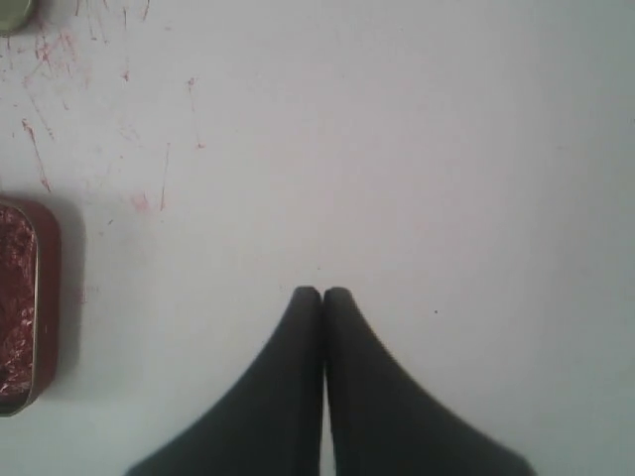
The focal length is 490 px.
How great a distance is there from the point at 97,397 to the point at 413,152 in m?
0.24

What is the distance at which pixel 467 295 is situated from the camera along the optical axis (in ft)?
0.93

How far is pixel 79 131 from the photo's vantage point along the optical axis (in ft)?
0.98

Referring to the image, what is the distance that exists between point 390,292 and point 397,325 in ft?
0.07

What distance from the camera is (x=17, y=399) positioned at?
303 mm

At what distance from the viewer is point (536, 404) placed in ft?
0.93

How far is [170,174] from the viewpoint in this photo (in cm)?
29.4

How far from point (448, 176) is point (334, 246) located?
7.7 cm

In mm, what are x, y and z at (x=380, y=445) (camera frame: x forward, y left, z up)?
(65, -8, -30)

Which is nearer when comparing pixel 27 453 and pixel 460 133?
pixel 460 133

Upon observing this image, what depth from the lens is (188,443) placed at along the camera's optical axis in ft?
0.21

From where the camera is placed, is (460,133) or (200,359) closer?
(460,133)

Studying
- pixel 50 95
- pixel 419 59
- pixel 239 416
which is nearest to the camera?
pixel 239 416

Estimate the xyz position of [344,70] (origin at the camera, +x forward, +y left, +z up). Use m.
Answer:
(0.281, -0.016, 0.084)

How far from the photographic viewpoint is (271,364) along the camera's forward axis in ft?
0.28

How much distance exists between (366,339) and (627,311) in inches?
9.64

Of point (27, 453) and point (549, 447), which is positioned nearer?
point (549, 447)

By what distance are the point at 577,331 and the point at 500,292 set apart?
1.86 inches

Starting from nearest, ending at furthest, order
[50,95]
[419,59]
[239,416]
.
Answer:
[239,416] → [419,59] → [50,95]

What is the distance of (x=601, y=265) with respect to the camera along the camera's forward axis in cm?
27.4

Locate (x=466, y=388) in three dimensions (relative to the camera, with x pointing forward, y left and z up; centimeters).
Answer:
(28.6, -8.7, -9.9)

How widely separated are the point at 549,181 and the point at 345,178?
113 mm

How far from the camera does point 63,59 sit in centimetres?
29.5
